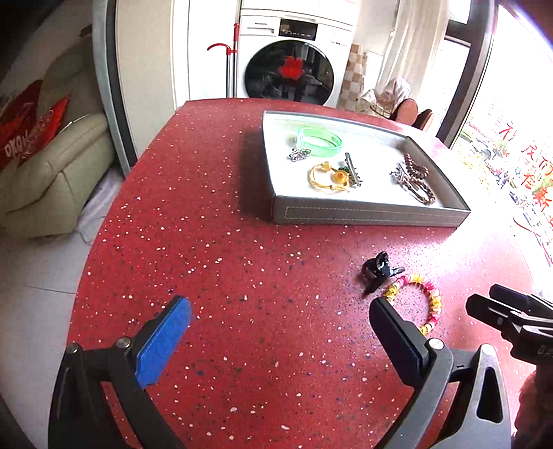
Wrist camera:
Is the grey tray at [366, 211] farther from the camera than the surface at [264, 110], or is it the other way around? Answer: The surface at [264, 110] is the more distant one.
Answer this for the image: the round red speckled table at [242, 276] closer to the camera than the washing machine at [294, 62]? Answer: Yes.
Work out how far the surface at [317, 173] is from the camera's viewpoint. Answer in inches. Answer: I'd estimate 10.1in.
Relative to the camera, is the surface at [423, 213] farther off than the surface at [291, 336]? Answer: Yes.
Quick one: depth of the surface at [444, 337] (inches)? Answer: Estimated at 5.6in.
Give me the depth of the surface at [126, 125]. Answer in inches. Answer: 28.5in from the camera.
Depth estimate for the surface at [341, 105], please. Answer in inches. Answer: Estimated at 45.1in.
